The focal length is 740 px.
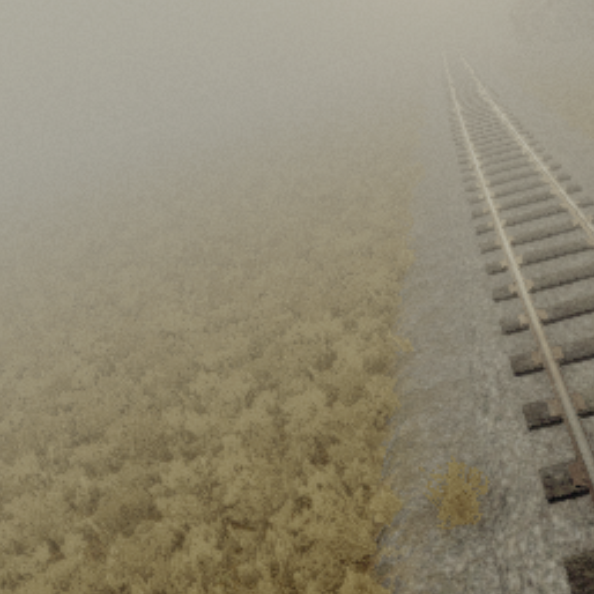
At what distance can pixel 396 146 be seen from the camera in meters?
29.0

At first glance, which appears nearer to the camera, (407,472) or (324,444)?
(407,472)

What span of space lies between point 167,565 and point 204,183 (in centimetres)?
2661

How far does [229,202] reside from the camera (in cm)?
2784

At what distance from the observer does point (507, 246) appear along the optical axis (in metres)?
13.0

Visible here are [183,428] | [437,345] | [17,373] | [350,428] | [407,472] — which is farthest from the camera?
[17,373]

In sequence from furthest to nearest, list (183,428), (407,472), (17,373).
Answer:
(17,373) → (183,428) → (407,472)

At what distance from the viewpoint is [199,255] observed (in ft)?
72.7

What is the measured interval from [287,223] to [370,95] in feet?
110

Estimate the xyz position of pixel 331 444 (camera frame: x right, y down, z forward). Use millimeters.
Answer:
(509, 1789, 9891)

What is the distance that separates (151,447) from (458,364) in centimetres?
476

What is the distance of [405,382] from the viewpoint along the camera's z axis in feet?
34.9

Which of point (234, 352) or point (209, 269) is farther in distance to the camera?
point (209, 269)

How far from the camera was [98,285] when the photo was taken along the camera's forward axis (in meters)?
22.2

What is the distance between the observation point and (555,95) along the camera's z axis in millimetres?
29072

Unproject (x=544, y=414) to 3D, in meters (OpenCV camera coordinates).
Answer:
(2.75, 1.27, 8.19)

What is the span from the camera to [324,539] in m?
8.10

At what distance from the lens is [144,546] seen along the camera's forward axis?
935 cm

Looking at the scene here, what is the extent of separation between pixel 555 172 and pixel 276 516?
1188 centimetres

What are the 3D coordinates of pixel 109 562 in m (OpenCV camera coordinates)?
(-1.98, 2.85, 9.44)

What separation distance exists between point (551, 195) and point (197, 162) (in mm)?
32273

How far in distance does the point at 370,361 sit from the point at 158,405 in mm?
3744
